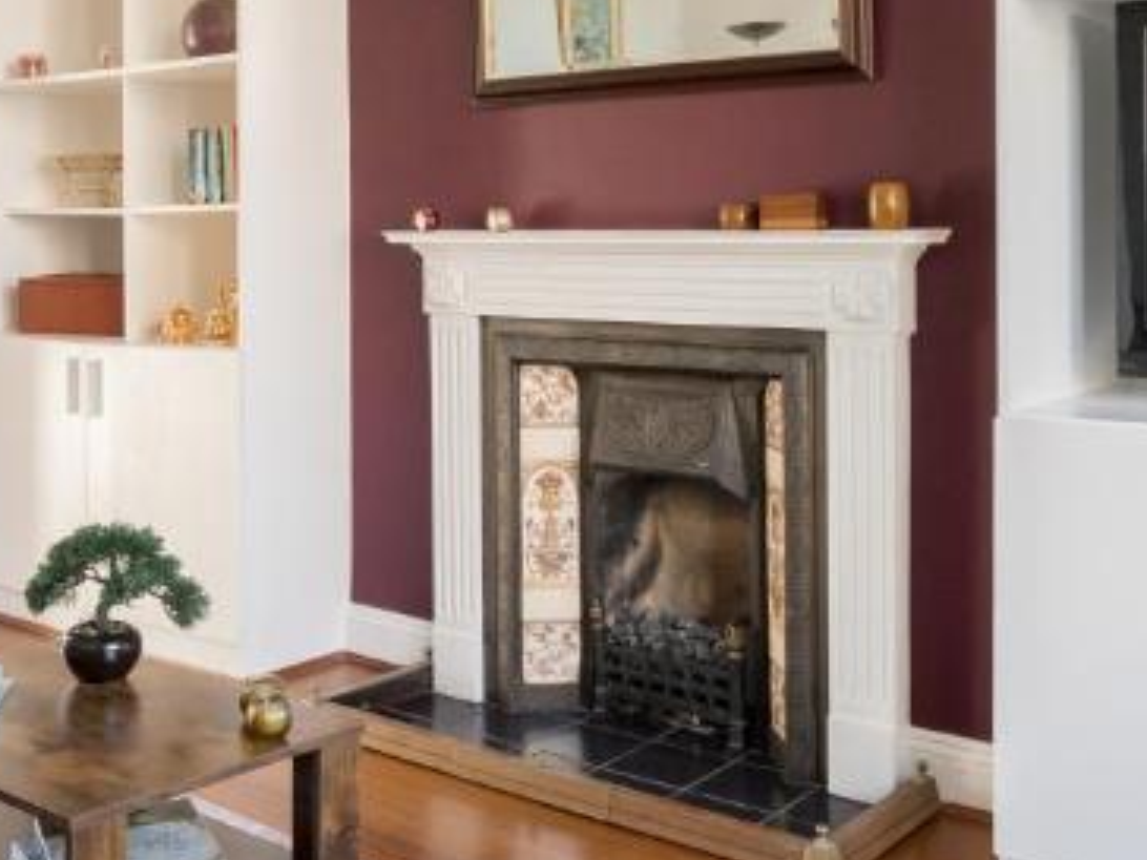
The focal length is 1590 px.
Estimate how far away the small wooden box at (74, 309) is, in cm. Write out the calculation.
Opposite edges: (10, 305), (124, 305)
Actual size ≈ 32.9 cm
Apparent size = 124 - 10 = 114 px
Distance = focal length * actual size / apparent size = 1590 * 32.9 / 114 = 458.9 cm
